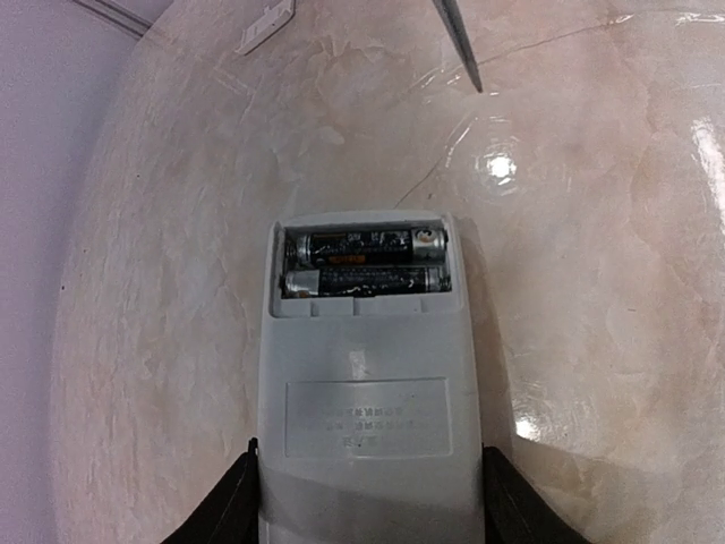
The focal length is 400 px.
[request] Along the viewing direction, how far away is point 529,144 (mm)? Roughly is fine.
[reply] 111
[request] Along the viewing direction, how far away is point 267,86 (mm)? Roughly is fine.
[reply] 208
[request] Along the viewing direction, how far away is point 107,288 (mm)? Roughly is fine.
[reply] 302
[request] Along the viewing direction, how far away is point 301,511 (mm)? Roughly is fine.
[reply] 81
[request] Along the viewing direction, how far away is point 290,478 (mm)? Roughly is fine.
[reply] 84
